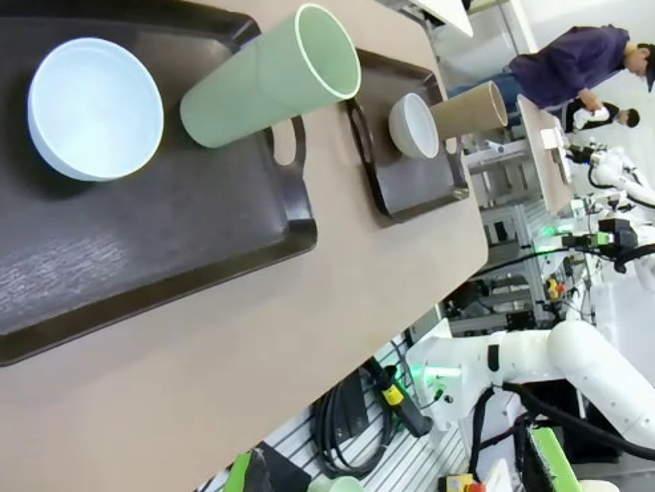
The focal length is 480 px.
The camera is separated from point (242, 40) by 564 mm.
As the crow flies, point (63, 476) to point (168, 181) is 284 mm.
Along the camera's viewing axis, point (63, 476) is 303 mm out.
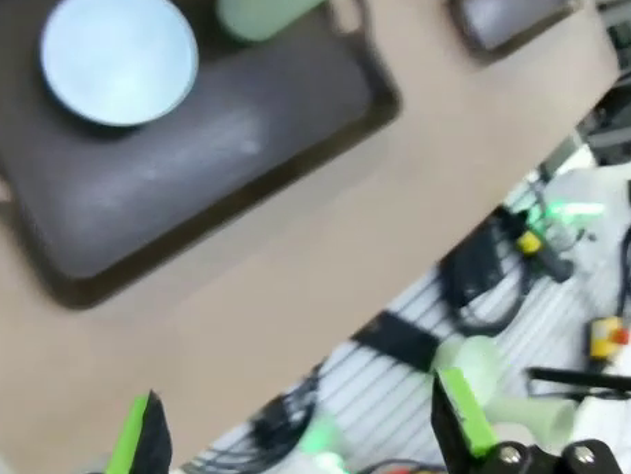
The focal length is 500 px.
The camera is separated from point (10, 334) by 328 mm.
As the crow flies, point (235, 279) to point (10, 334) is 209 mm.
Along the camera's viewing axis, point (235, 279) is 459 mm out.
